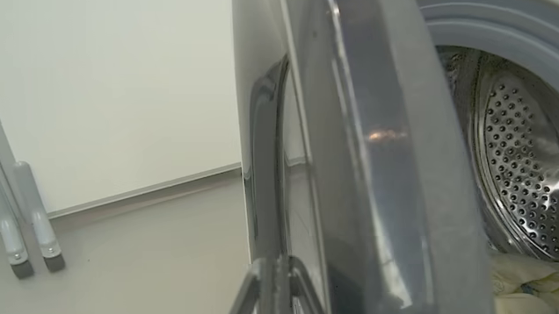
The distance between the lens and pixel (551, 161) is fifty-eight centimetres.
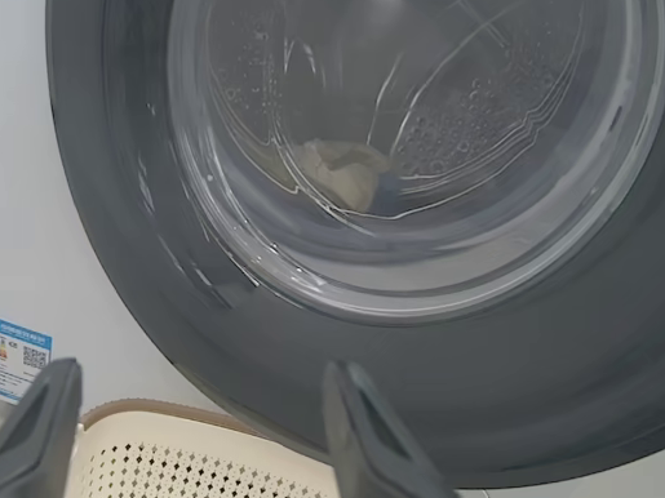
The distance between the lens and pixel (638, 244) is forty-four centimetres.
